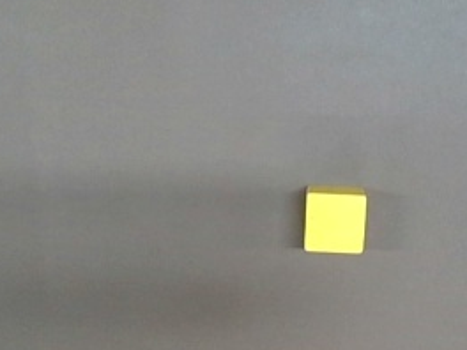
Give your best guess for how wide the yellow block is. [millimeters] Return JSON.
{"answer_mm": 48}
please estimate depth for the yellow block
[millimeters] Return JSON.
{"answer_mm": 564}
